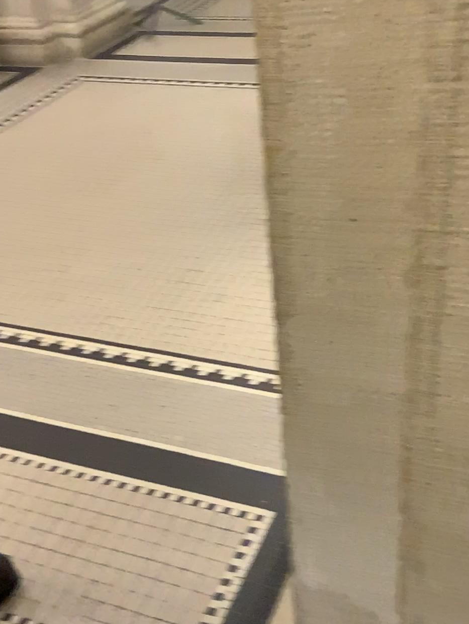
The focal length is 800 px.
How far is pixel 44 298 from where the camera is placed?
9.15ft

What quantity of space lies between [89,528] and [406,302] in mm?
1253

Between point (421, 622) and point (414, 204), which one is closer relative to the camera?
point (414, 204)

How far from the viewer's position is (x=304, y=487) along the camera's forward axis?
101 cm

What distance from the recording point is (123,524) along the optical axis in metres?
1.85

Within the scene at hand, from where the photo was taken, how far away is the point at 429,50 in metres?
0.54

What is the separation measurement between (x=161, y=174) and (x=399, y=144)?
297cm

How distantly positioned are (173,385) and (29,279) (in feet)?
2.92

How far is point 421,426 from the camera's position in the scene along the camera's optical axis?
0.69 meters

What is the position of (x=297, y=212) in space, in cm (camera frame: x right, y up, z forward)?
(6, 10, 80)

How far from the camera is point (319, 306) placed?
0.86 meters

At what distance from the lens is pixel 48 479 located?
2002 millimetres

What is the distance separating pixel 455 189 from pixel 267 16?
0.86 feet

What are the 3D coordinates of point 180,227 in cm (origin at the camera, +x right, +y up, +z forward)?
(-21, 33, 317)

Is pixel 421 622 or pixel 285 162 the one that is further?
pixel 421 622

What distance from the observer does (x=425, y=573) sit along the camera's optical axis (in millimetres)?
796

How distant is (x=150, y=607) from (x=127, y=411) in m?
0.67

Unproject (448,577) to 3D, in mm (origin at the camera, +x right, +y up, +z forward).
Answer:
(212, -263, 788)

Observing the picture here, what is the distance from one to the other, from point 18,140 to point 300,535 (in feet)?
11.7

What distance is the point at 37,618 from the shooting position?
5.41ft
